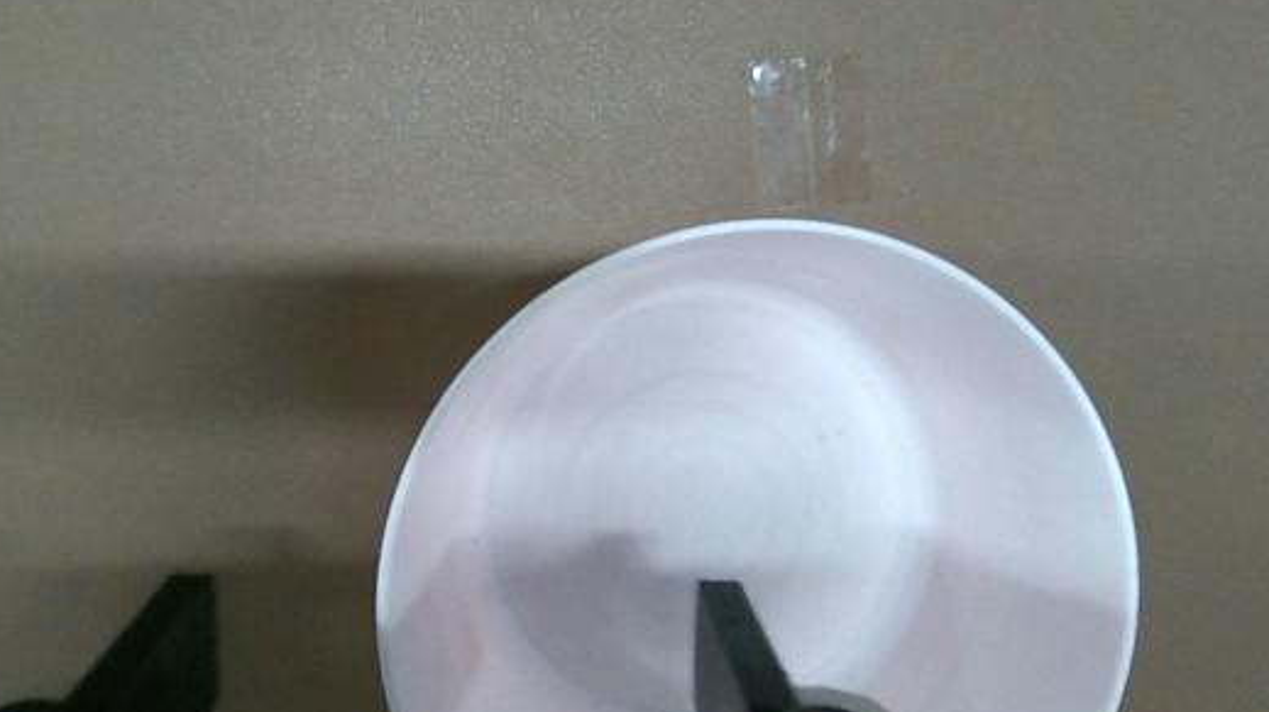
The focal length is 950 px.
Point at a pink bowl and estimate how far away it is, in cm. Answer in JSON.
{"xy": [778, 463], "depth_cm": 18.0}
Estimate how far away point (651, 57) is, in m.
0.178
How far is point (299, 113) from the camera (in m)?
0.175
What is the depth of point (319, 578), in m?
0.182
